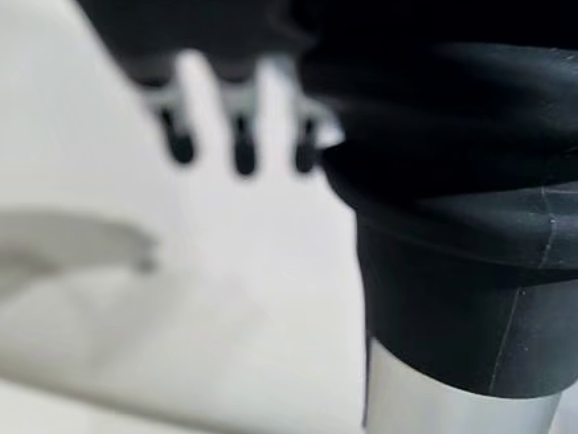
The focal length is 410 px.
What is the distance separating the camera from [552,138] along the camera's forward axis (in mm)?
55

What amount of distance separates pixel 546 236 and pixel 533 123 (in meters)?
0.02

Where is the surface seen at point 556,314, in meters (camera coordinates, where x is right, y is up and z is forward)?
(0.043, -0.016, 0.066)

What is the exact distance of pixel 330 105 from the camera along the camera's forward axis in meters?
0.07

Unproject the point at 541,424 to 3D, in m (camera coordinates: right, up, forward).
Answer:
(0.047, -0.038, 0.074)

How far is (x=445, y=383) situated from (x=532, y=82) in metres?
0.05

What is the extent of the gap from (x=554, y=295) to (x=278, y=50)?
6.9 cm

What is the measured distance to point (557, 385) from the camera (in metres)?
0.07

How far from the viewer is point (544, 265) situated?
6.0cm

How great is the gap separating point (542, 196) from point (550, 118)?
1.2cm

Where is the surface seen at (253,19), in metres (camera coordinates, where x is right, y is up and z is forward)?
(-0.007, 0.037, 0.081)

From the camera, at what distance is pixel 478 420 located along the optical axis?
7.1 centimetres

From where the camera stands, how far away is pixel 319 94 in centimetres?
6.8

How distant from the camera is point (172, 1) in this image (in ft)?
0.26

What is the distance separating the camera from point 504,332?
0.07 m

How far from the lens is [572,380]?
2.80 inches

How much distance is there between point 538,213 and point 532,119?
1.3 centimetres
